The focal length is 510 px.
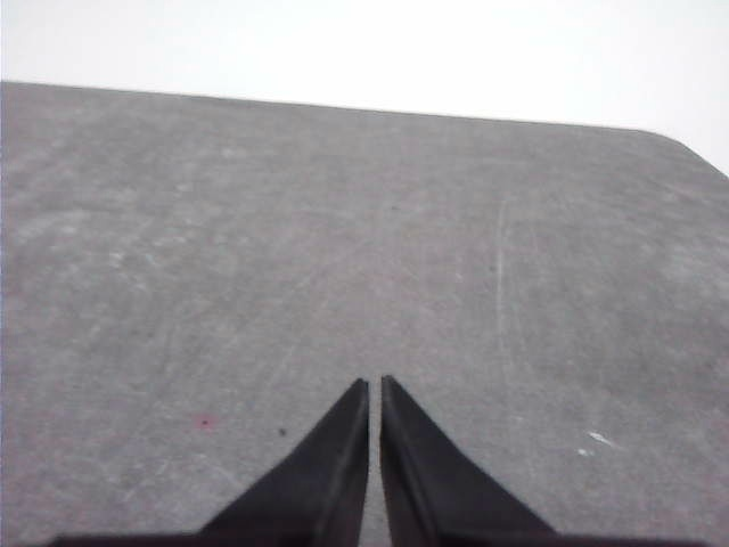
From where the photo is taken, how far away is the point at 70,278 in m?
0.337

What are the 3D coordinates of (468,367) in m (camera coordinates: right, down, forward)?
(0.054, 0.055, 0.296)

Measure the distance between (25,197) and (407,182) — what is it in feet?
1.081

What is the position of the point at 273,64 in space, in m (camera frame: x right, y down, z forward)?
(-0.129, -0.268, 0.667)

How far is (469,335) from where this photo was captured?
0.319m

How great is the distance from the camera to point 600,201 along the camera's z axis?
1.648ft

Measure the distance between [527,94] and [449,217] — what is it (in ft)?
1.045

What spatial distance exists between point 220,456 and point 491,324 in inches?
7.09

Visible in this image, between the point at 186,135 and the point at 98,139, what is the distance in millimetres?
86

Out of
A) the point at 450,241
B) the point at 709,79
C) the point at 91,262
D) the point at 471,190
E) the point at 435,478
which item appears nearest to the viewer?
the point at 435,478

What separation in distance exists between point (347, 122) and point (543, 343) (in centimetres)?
42.6

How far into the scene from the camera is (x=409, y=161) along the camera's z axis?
0.554 metres

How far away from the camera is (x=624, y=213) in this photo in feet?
1.578

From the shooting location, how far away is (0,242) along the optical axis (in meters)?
0.367

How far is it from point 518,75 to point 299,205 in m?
0.382

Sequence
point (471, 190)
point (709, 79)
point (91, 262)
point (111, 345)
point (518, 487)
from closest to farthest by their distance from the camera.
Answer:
point (518, 487), point (111, 345), point (91, 262), point (471, 190), point (709, 79)

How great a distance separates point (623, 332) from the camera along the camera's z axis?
334mm

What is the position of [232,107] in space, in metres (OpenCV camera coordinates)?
(-0.181, -0.210, 0.662)

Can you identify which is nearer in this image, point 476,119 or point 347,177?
point 347,177

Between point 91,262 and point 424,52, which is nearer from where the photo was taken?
point 91,262

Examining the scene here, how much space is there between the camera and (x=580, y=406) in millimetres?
277

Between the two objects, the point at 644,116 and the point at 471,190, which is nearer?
the point at 471,190

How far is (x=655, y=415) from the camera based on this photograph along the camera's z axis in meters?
0.276
